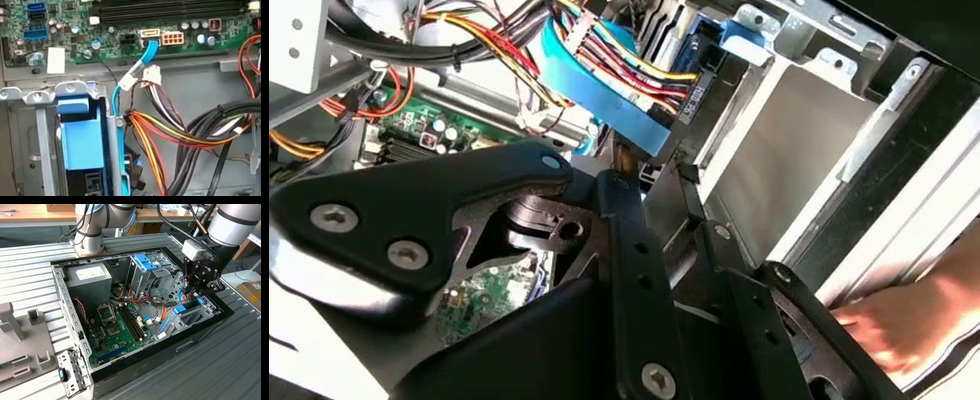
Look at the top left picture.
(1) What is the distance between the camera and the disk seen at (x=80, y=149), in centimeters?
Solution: About 18.1 cm.
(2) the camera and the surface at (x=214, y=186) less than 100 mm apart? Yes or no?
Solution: No.
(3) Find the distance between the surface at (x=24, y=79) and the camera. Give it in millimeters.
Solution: About 322 mm.
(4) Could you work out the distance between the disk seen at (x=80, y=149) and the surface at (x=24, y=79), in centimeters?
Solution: About 16.7 cm.
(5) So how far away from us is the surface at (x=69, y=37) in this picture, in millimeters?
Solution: About 311 mm.
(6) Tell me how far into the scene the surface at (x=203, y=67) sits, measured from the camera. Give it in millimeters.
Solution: About 340 mm.
